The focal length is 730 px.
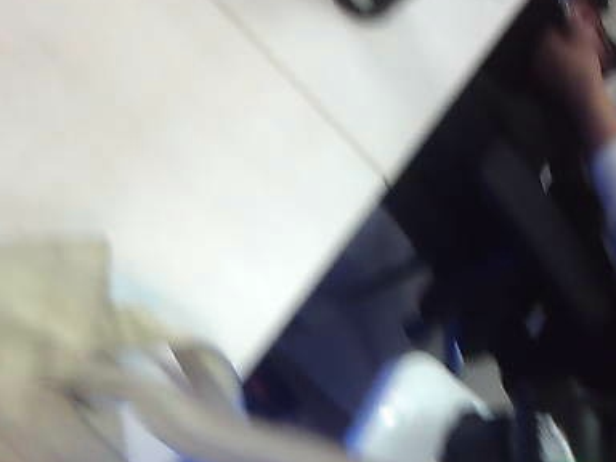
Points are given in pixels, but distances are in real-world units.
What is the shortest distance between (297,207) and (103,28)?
184 mm

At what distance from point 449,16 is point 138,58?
0.322m

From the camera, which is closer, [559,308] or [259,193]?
[259,193]

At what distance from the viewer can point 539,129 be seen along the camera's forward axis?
1048 millimetres

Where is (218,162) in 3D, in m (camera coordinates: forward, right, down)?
(0.513, -0.063, -0.048)

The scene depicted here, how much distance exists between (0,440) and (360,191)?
0.314 metres

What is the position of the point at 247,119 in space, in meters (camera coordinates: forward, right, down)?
(0.538, -0.044, -0.082)

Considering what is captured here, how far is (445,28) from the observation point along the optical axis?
2.244 ft

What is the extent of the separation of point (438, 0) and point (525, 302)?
0.490 m

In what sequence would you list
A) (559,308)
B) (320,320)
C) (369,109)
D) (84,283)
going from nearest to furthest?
(84,283) → (369,109) → (559,308) → (320,320)

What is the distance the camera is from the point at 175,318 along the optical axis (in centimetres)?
46.3

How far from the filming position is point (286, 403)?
131.2 centimetres

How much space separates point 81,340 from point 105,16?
0.225m

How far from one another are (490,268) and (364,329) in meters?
0.515

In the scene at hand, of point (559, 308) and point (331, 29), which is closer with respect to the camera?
point (331, 29)

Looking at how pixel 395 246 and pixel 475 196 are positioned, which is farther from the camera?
pixel 395 246

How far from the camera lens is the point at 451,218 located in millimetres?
1074

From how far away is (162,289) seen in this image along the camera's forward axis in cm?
46.4

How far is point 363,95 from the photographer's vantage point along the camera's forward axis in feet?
1.987

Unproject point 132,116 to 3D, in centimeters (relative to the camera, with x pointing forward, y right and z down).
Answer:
(48.8, -11.8, -7.7)

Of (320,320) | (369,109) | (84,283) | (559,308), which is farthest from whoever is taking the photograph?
(320,320)

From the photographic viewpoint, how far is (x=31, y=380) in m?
0.401

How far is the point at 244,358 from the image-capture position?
1.583 ft
